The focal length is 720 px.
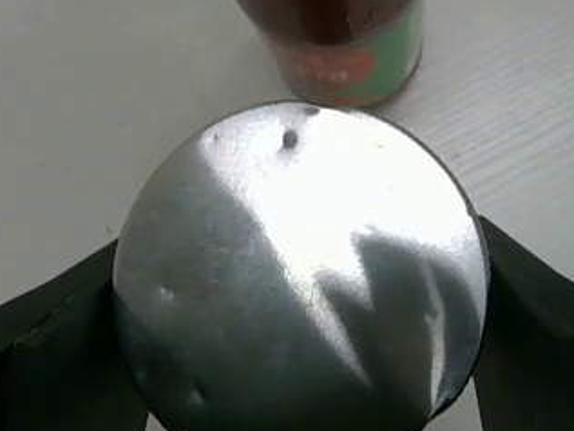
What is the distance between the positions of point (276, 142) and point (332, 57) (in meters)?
0.087

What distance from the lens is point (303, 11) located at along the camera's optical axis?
161mm

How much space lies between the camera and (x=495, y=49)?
25.6 centimetres

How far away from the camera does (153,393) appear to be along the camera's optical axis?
104 millimetres

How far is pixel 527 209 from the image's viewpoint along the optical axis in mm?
250

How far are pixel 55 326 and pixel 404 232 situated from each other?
0.158ft

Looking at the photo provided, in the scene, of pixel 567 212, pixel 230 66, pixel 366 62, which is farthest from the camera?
pixel 230 66

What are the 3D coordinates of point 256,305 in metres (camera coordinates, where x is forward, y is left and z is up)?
(0.102, 0.004, -0.012)

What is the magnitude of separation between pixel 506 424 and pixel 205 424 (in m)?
0.045

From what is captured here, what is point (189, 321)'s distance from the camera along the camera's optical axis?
0.340 feet

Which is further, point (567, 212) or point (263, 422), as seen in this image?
point (567, 212)

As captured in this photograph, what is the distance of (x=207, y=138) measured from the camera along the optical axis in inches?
4.25

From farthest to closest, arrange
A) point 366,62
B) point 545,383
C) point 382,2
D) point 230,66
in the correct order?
point 230,66 > point 366,62 > point 382,2 > point 545,383

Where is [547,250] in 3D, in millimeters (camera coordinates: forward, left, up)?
(248, -92, -12)

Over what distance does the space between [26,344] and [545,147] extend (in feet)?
0.686

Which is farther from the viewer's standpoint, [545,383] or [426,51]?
[426,51]

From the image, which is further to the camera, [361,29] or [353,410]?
[361,29]

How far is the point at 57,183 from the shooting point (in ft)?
0.912

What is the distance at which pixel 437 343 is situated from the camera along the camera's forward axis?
0.328 ft

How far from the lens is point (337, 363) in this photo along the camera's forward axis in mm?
100

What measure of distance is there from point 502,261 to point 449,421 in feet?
0.500

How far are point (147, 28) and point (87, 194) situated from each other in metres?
0.068

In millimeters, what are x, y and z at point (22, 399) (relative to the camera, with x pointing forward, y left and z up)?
(85, 30, -21)
